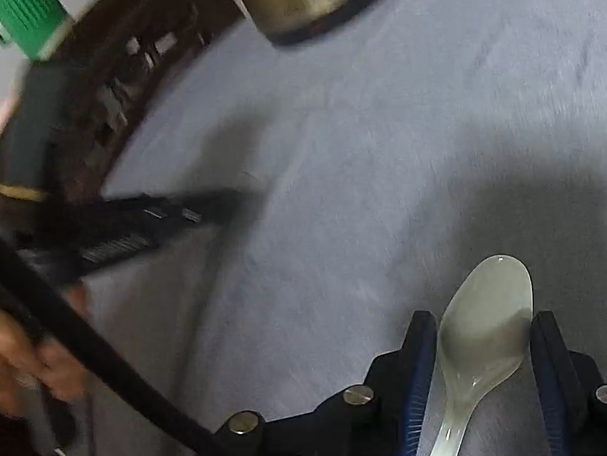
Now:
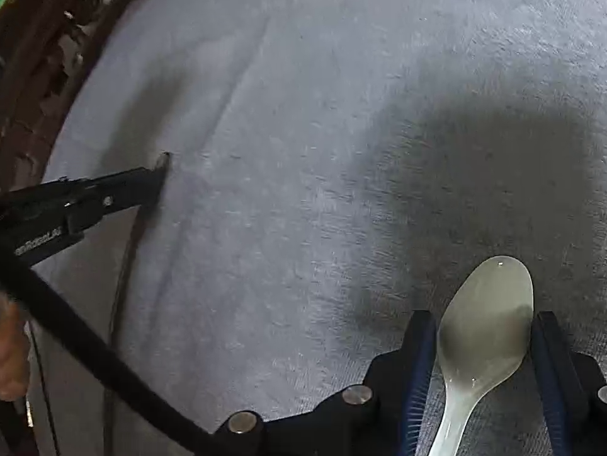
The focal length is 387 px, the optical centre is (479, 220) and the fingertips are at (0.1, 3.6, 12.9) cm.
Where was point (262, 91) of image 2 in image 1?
[308, 185]
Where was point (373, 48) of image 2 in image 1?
[405, 151]
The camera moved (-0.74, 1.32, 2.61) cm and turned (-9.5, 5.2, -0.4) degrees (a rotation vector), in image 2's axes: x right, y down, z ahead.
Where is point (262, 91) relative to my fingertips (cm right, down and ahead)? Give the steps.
In image 1: (308, 185)
Lens distortion: too large to triangulate
Estimated depth: about 18.8 cm
Right of the camera: about -12.4 cm
Down from the camera: about -7.4 cm
From the fingertips = (right, down, depth) - fingertips = (-12.4, -7.4, 18.8) - (0.1, 3.6, 12.9) = (-12.5, -11.0, 5.9) cm
Between the fingers? no
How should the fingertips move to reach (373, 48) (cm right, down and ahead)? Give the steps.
In image 1: (405, 151)
Lens distortion: too large to triangulate
Estimated depth: about 18.4 cm
Right of the camera: about -5.6 cm
Down from the camera: about -9.0 cm
From the fingertips = (right, down, depth) - fingertips = (-5.6, -9.0, 18.4) - (0.1, 3.6, 12.9) = (-5.7, -12.6, 5.5) cm
Between the fingers? no
